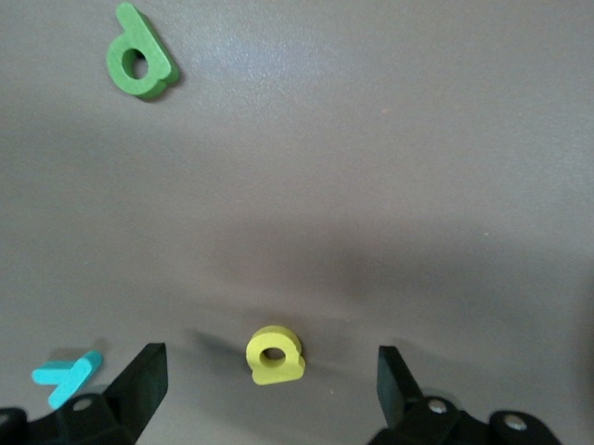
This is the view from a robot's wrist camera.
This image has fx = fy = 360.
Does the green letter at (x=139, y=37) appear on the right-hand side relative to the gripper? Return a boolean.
false

